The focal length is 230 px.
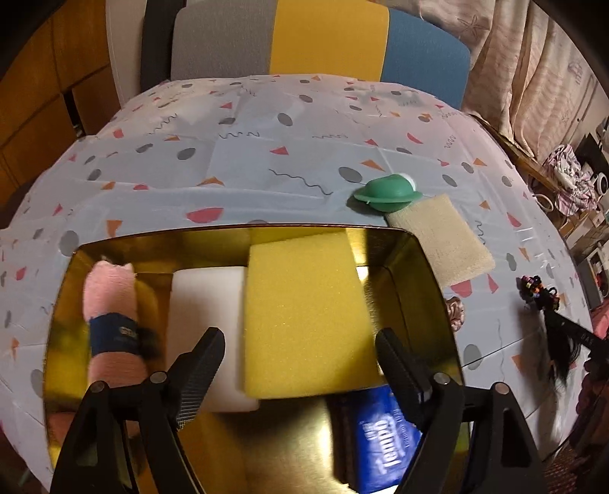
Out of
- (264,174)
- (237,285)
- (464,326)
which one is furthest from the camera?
(264,174)

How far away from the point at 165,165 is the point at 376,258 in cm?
28.5

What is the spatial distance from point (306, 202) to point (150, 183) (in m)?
0.200

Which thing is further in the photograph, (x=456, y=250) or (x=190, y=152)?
(x=190, y=152)

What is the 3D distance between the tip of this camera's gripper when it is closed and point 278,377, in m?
0.031

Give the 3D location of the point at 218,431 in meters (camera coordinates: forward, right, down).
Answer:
(0.122, -0.055, 0.113)

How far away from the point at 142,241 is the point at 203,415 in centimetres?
13.2

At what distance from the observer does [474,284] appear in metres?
0.215

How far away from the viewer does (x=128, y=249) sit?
0.483 feet

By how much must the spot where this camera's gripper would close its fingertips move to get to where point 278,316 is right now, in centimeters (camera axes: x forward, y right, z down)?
(0.5, -1.2, -0.5)

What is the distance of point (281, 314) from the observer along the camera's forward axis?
136 mm

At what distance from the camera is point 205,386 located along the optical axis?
81 millimetres

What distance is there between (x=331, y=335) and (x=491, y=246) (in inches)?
11.65

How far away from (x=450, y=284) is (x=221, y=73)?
887 mm

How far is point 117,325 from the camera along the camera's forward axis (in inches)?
4.53

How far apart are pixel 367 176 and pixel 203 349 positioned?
10.67 inches

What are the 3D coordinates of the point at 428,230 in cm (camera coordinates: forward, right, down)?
(20.8, 12.9, -3.6)

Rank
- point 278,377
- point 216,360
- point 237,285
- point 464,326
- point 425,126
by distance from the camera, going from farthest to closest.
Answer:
point 425,126, point 464,326, point 237,285, point 278,377, point 216,360

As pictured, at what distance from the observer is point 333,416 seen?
0.446ft

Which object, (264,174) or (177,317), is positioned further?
(264,174)

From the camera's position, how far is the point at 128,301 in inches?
5.21

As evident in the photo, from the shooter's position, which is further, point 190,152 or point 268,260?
point 190,152

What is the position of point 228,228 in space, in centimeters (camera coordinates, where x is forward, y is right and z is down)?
(14.7, -4.6, -2.4)

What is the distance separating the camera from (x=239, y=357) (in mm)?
128

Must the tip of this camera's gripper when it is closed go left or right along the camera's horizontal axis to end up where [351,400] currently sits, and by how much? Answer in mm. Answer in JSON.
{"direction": "right", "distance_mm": 31}

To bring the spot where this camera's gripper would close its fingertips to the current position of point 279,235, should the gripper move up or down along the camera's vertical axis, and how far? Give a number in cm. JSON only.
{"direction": "up", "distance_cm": 5.5}

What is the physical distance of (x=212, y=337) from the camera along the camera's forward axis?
10.0 centimetres
